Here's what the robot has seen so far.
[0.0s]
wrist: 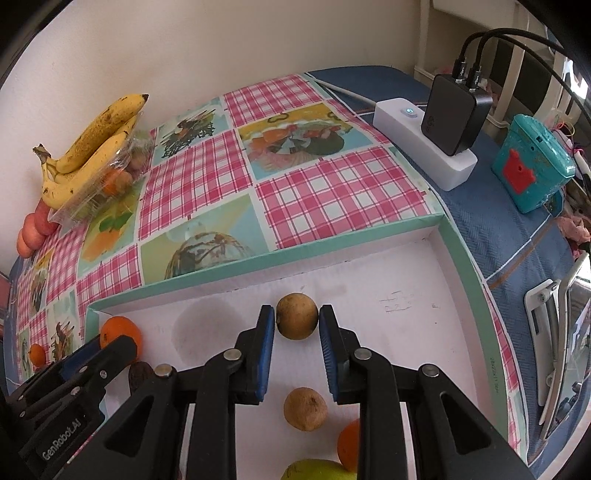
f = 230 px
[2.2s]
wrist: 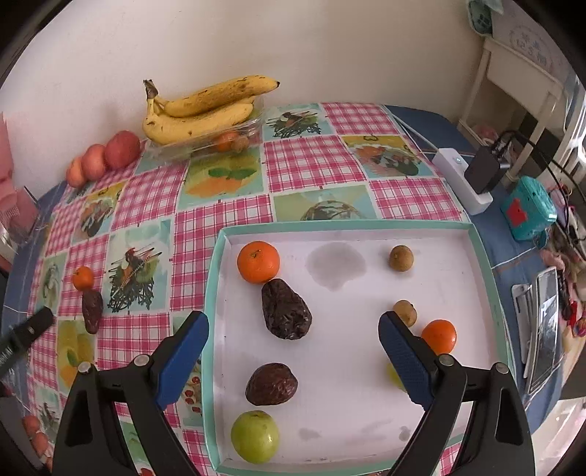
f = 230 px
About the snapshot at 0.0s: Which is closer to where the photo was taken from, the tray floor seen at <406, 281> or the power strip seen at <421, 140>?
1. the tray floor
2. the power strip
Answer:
1
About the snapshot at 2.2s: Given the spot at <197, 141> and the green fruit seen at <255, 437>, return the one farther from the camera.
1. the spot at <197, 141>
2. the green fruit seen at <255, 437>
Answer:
1
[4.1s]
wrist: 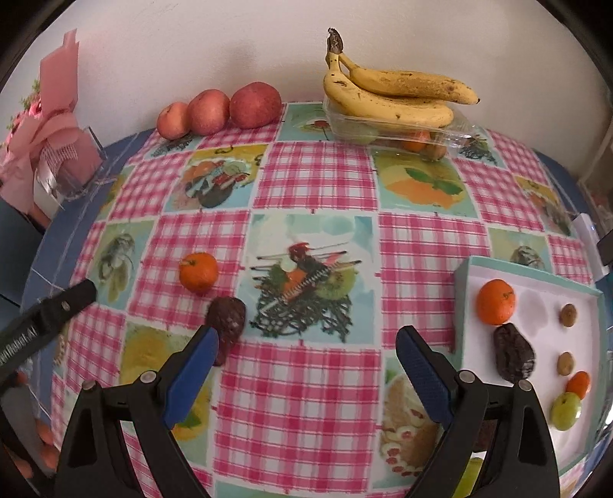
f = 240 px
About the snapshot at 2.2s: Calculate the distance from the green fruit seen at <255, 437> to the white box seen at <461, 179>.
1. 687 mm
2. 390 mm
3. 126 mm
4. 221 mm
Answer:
2
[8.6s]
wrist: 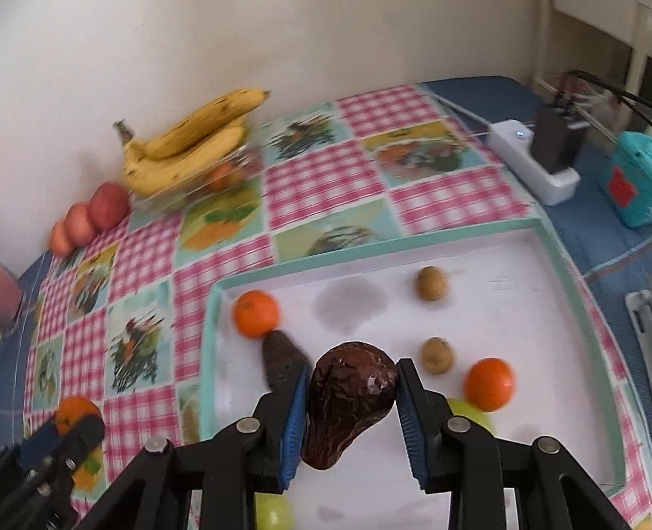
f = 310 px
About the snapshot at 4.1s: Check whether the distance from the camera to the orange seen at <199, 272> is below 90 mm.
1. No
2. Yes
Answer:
1
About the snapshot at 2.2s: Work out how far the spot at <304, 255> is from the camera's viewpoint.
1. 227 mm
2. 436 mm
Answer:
1
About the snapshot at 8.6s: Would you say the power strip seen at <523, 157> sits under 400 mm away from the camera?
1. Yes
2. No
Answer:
1
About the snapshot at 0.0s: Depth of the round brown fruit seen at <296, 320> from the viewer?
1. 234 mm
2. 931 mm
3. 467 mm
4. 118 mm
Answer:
4
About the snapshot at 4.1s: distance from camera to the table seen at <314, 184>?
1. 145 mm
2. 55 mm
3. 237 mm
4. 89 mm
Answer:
3
